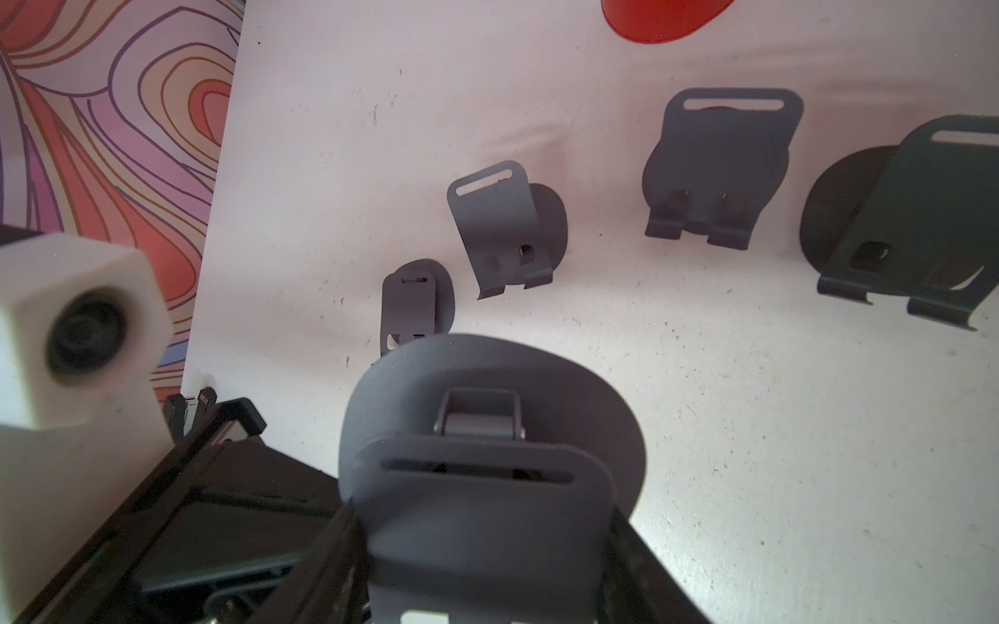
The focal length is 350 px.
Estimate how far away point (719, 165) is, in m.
0.199
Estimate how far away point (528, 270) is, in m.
0.268
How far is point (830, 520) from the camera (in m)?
0.211
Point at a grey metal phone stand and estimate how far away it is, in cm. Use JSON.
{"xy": [716, 167], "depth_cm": 20.0}
